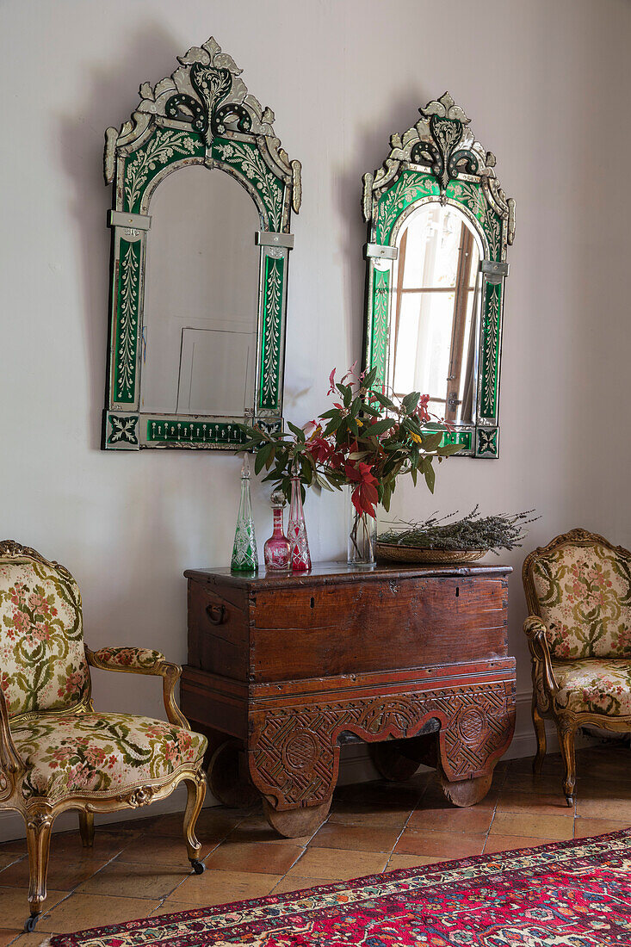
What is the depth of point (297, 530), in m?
3.459
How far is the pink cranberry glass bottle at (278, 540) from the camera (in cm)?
343.2
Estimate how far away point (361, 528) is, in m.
3.660
